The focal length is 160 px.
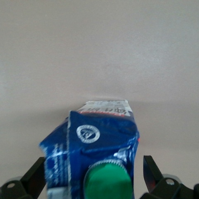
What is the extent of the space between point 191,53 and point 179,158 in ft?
0.63

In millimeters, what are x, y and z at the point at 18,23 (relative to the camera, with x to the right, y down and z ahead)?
(-145, -137, 294)

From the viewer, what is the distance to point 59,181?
0.11m

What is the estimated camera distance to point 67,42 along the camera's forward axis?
0.29 meters

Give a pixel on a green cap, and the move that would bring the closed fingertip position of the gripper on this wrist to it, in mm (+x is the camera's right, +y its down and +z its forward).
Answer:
[107,182], offset (9, -6, -59)

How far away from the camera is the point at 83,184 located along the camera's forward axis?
0.11 meters

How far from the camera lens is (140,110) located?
11.36 inches

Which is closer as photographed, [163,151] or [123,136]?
[123,136]

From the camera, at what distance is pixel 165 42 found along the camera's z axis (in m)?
0.28

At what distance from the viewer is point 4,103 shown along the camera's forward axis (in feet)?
1.02

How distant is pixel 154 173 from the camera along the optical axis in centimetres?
11.4

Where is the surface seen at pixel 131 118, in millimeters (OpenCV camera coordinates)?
(32, 19, 157)

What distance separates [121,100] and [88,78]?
7.2cm

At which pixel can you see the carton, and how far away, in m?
(97, 141), 0.114 m

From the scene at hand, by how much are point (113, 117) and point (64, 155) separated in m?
0.06

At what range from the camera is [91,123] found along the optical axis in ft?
0.43

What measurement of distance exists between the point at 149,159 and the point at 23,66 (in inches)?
10.61

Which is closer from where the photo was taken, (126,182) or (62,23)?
(126,182)

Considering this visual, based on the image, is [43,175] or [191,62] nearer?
[43,175]
